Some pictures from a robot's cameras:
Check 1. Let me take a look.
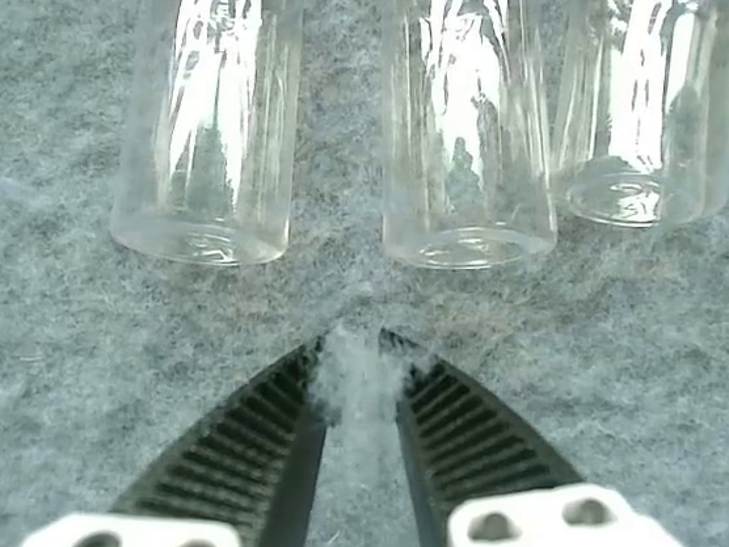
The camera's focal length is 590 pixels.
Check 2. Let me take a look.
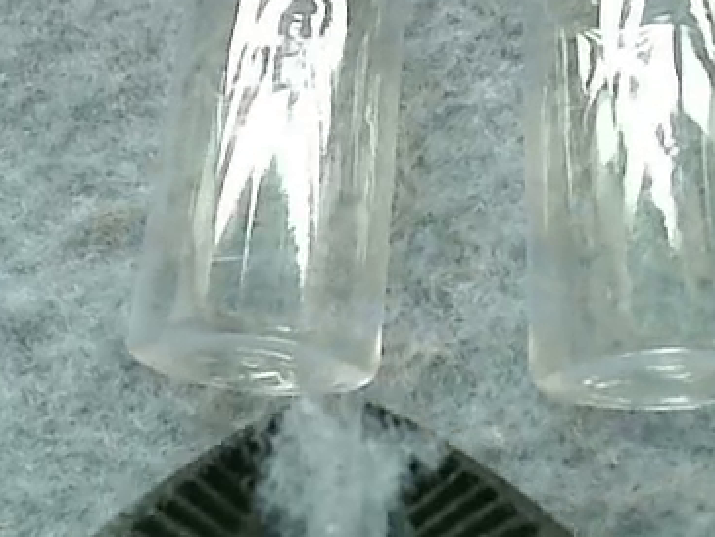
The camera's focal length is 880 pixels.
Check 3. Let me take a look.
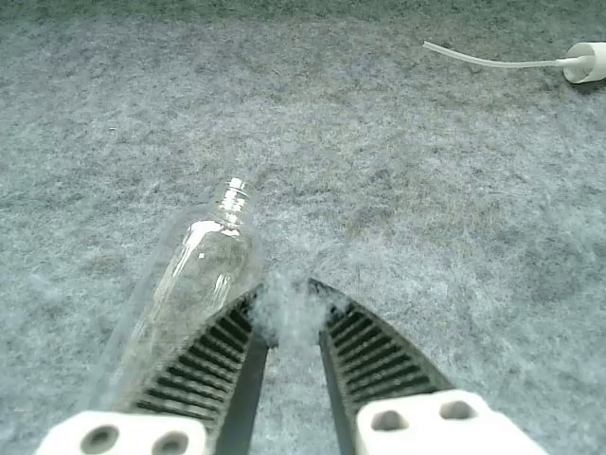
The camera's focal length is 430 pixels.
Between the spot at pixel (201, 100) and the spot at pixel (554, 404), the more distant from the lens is the spot at pixel (201, 100).
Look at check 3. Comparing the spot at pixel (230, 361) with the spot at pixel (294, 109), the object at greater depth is the spot at pixel (294, 109).
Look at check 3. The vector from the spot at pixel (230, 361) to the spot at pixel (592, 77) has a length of 0.271 metres.
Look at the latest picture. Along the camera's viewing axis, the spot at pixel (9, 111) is 0.224 metres out.
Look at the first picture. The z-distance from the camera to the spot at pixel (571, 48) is 0.176 metres.
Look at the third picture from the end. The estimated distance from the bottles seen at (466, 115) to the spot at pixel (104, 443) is 0.126 metres.
